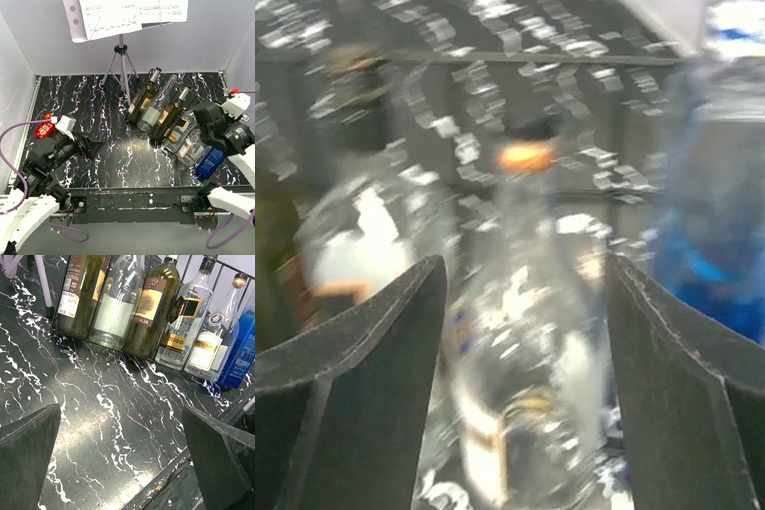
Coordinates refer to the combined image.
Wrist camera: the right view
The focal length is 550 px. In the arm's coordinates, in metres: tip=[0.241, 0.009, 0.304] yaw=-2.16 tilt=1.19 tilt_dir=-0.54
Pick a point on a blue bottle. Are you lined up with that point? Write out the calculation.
Blue bottle: at (737, 208)
Going straight down, the gripper lands at: (560, 324)
Error right in the picture ~ 0.080 m
Error up in the picture ~ 0.040 m
Picture right, in the arm's axes = (cos(yaw), sin(yaw)) = (cos(-2.16), sin(-2.16)) = (-0.556, -0.831)
Picture up, in the arm's axes = (-sin(yaw), cos(yaw)) = (0.831, -0.556)
Move = error right * picture right + error up * picture up = 0.080 * (-0.556, -0.831) + 0.040 * (0.831, -0.556) = (-0.011, -0.089) m
Target = tip + move = (0.241, 0.009) + (-0.011, -0.089) = (0.230, -0.080) m
Distance to move = sqrt((-0.011)**2 + (-0.089)**2) = 0.090 m
Lined up (within 0.02 m)? 0.090 >= 0.02, so no
